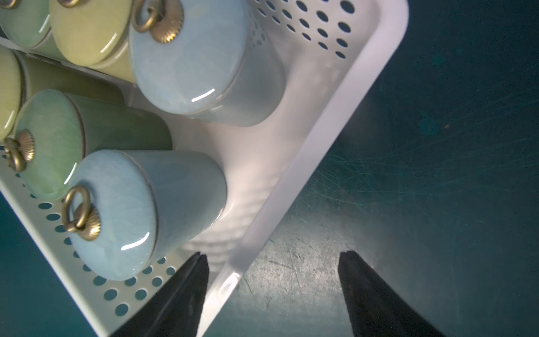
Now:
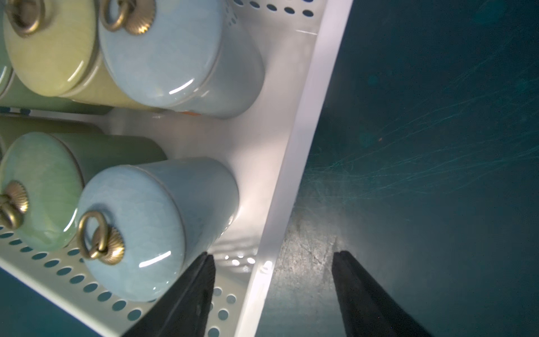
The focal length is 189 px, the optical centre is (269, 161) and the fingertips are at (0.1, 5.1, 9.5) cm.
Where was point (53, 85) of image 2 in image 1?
[83, 54]
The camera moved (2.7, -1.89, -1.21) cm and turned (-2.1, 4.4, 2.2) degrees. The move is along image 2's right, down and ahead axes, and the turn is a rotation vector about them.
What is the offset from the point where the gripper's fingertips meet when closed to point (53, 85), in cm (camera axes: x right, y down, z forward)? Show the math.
Match in image 1: (83, 54)
Lens distortion: small
With the camera's turn undone = (83, 54) rotated by (2.1, -4.4, -2.2) degrees = (42, 43)
Shift in y = 43 - 85 = -42 px
Pixels from centre = 43 - 161 = -118 px
Depth = (focal length * move down - pixels from centre * move ahead) / shift = (189 * (-1.89) - (-118) * (-1.21)) / (-42) = (-357.21 - 142.78) / (-42) = -499.99 / (-42) = 11.9 cm
Right of the camera ≈ -13.7 cm
Down from the camera ≈ -4.4 cm
Offset = (right, down, depth) - fingertips = (-13.7, -4.4, 11.9) - (0.1, 5.1, 9.5) = (-13.8, -9.5, 2.4) cm
Between the fingers? no
